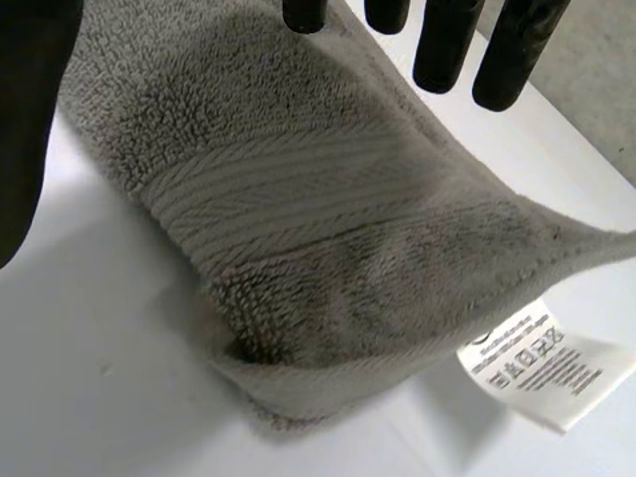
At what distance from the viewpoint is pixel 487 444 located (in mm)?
208

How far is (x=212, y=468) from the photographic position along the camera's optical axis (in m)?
0.14

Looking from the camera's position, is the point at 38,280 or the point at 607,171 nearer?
the point at 38,280

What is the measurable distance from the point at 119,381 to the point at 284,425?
52 mm

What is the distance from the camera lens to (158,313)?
0.507 ft

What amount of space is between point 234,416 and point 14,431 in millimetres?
58

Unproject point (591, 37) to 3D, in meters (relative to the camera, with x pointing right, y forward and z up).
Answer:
(0.298, 0.582, 0.219)

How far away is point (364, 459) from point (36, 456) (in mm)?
99

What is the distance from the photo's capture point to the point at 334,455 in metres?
0.17

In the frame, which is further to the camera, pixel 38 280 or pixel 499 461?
pixel 499 461

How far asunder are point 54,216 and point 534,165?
0.39m

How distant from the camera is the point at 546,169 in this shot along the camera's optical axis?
45.5cm

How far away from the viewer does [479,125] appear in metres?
0.43

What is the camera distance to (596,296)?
35.5 centimetres

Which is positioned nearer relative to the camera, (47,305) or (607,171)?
(47,305)

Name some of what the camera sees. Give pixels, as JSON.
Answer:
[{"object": "towel", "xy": [303, 211]}, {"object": "white label", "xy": [548, 365]}]

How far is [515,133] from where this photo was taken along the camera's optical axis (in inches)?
18.45

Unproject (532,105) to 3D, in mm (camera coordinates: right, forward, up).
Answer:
(228, 569, 142)
